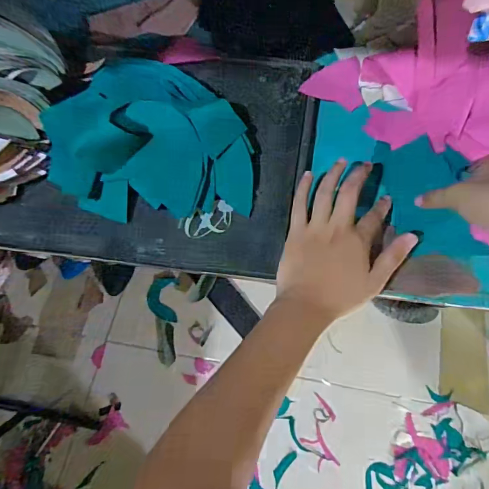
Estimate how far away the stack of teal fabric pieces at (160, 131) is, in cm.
35.6
